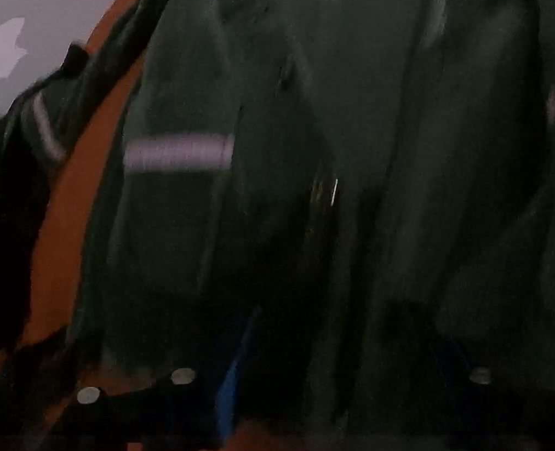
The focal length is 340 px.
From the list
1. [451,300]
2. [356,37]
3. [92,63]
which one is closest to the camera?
[451,300]

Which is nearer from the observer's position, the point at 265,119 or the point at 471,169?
the point at 471,169

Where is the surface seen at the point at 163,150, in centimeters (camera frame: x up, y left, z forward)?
(5.1, 8.1, 22.4)

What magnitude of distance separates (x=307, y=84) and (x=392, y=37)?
6.2 centimetres

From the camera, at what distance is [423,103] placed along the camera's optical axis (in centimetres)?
15.7

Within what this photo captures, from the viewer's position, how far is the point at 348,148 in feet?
0.581

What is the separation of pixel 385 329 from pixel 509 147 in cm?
10.7

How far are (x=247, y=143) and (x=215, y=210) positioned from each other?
46mm

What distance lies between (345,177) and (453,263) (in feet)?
0.234

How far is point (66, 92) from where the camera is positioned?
1.396ft

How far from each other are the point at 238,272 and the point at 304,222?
0.048 metres

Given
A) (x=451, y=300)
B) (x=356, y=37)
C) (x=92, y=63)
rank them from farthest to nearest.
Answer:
(x=92, y=63) > (x=356, y=37) > (x=451, y=300)

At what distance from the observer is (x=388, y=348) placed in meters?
0.145

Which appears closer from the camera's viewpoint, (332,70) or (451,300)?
(451,300)

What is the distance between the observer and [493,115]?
0.443ft

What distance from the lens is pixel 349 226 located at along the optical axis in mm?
169

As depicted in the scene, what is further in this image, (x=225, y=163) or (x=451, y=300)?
(x=225, y=163)

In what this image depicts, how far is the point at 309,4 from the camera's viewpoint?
0.214 m

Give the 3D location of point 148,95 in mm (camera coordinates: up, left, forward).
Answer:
(100, 106, 240)

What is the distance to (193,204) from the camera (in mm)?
209

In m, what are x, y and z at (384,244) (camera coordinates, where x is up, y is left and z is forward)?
(-0.009, -0.051, 0.156)

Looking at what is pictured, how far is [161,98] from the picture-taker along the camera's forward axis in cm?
23.6

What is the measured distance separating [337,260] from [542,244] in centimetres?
10.1
